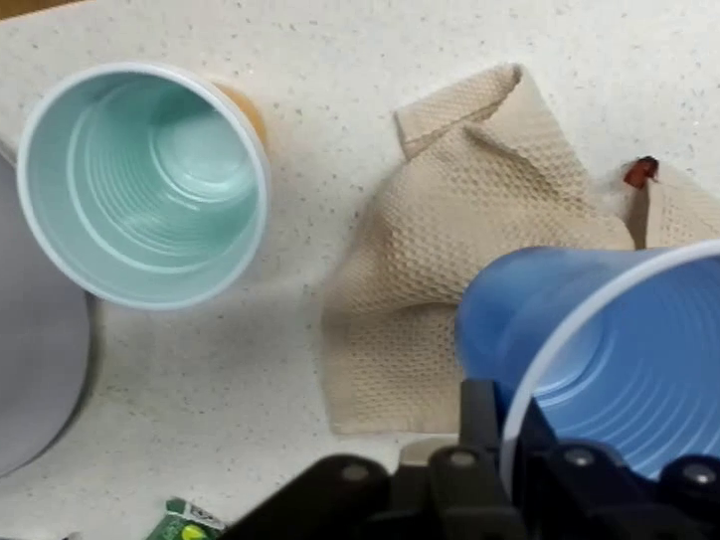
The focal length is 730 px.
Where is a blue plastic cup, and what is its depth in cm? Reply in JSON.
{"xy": [715, 349], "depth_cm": 22.0}
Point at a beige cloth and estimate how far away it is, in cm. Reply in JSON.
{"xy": [485, 195], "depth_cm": 37.2}
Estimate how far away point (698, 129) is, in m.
0.377
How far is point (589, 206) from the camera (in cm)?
37.1
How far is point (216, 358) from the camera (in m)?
0.442
